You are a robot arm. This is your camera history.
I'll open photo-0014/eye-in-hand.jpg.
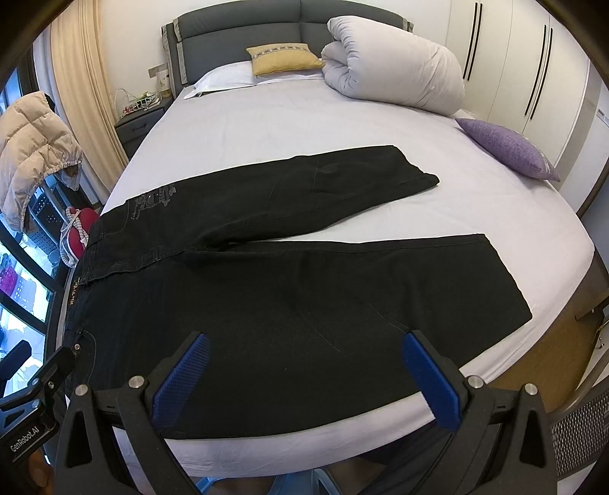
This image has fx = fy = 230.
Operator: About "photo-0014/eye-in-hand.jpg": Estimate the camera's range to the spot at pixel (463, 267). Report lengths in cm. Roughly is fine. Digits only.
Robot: 32
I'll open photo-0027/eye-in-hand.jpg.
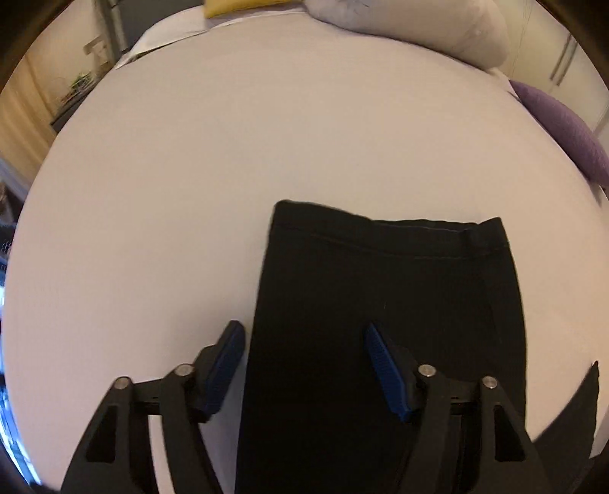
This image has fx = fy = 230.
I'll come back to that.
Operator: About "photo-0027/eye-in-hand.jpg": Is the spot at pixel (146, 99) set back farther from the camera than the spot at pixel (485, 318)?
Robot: Yes
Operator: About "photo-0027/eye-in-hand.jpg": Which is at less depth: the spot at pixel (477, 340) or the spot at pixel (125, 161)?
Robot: spot at pixel (477, 340)
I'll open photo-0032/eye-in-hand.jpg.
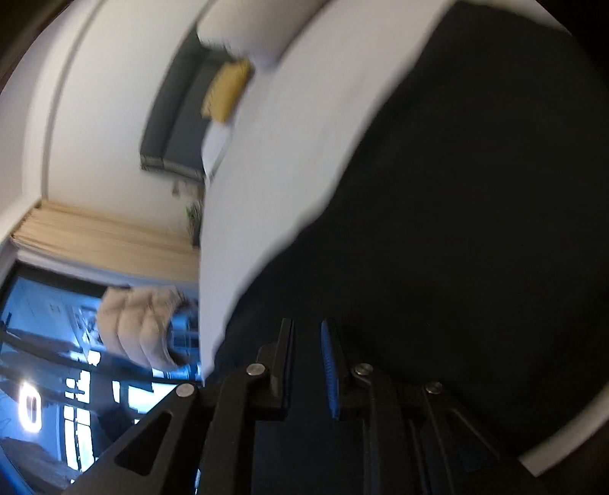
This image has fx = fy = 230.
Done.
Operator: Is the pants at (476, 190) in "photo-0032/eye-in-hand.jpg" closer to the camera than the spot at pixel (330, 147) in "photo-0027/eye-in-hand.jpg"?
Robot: Yes
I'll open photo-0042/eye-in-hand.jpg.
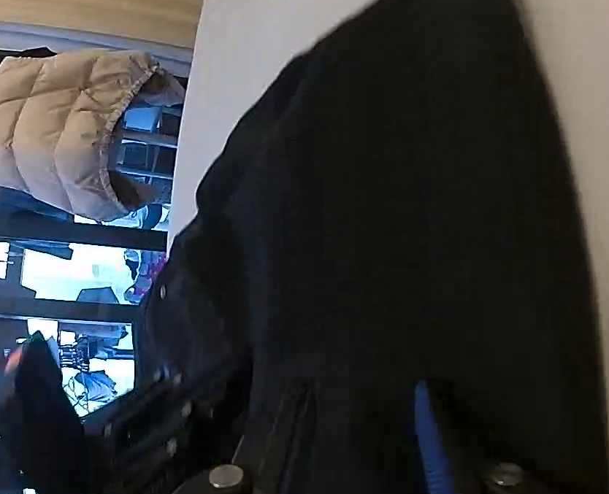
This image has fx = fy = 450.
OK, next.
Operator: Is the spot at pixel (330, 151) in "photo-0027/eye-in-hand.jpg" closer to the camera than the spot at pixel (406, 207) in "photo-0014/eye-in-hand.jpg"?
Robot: Yes
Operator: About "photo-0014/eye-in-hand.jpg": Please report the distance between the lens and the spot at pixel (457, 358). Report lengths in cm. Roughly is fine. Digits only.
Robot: 23
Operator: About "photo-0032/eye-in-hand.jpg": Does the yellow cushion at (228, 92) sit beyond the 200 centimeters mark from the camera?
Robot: No
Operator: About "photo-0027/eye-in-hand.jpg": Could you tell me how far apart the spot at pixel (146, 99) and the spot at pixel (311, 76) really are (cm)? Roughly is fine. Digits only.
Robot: 21
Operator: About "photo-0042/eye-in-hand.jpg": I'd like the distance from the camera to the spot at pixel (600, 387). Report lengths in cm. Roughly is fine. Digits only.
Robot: 9
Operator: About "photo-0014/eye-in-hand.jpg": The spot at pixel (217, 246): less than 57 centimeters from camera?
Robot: Yes
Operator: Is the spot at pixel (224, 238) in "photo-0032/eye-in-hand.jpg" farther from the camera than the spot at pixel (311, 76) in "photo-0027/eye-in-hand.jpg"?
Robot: Yes
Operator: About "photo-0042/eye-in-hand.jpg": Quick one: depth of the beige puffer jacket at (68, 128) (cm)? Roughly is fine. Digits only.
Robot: 107
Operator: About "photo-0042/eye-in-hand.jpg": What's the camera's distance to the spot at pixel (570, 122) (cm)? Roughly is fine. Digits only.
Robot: 11
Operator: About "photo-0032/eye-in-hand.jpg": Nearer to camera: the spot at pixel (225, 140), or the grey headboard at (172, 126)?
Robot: spot at pixel (225, 140)
